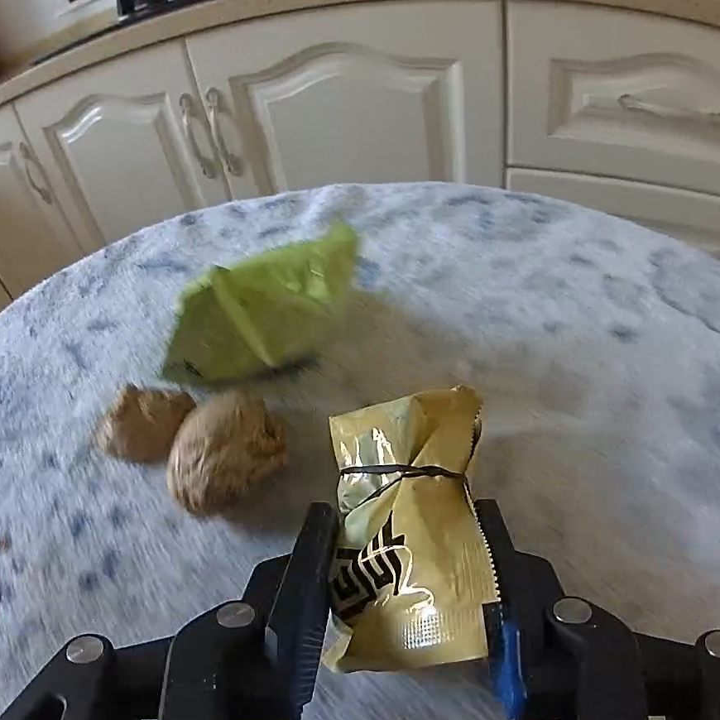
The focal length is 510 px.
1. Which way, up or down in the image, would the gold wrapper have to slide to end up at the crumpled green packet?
up
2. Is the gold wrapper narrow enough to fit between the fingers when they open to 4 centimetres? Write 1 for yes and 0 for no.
1
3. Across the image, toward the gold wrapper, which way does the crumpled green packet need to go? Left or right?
right
